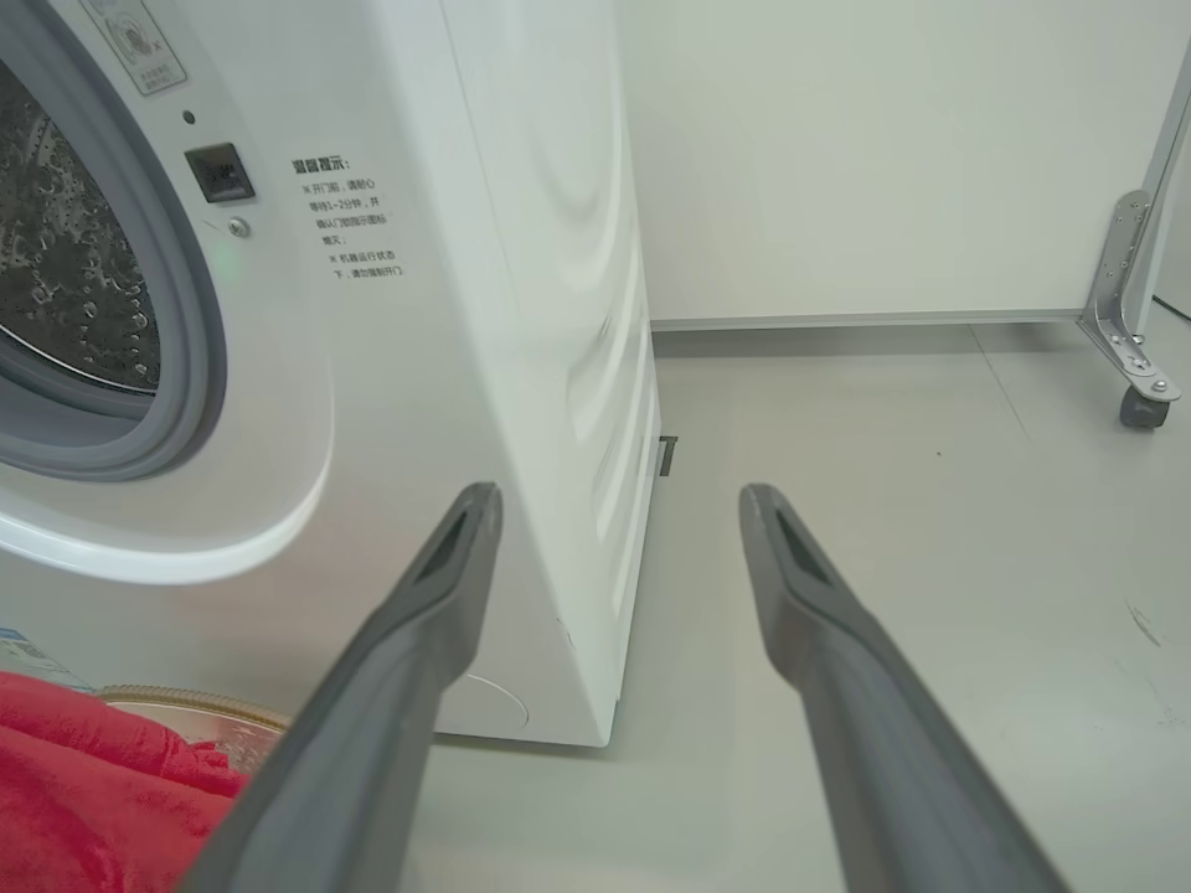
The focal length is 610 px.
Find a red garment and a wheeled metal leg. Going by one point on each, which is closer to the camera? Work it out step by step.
Red garment: at (53, 795), depth ≈ 28.3 cm
Wheeled metal leg: at (1150, 395), depth ≈ 65.5 cm
Depths: 28.3 < 65.5
Closer: red garment
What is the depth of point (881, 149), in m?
0.687
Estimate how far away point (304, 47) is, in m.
0.181
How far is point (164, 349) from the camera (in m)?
0.285
